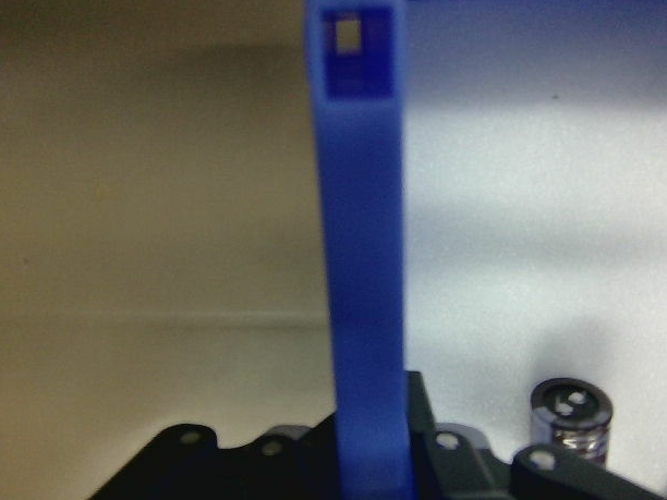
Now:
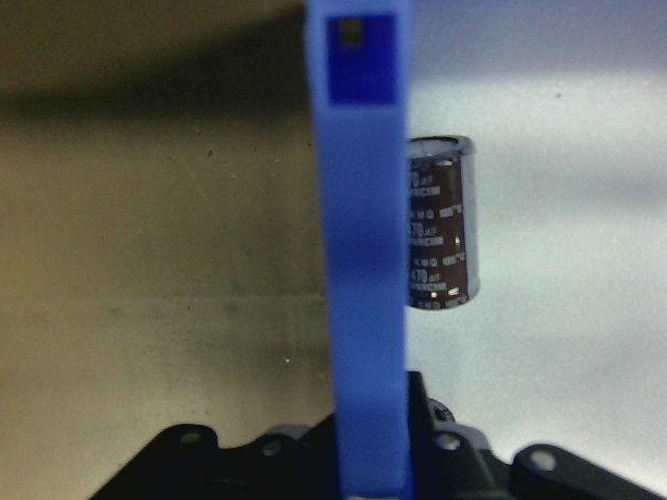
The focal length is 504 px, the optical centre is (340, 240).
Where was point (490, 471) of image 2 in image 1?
on the gripper
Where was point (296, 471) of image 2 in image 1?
on the gripper
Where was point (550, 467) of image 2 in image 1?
on the gripper
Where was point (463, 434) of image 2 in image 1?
on the gripper
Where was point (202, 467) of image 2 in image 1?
on the gripper
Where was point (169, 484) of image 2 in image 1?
on the gripper
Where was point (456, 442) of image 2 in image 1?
on the gripper
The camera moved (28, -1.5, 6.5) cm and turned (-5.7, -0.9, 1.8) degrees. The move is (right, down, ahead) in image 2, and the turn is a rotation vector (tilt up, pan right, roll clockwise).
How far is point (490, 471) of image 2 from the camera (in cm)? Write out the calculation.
Same point in image 1: it moves with the camera, so can't triangulate
Estimated depth ≈ 10.2 cm
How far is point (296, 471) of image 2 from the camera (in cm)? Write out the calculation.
Same point in image 1: it moves with the camera, so can't triangulate
Estimated depth ≈ 10.4 cm
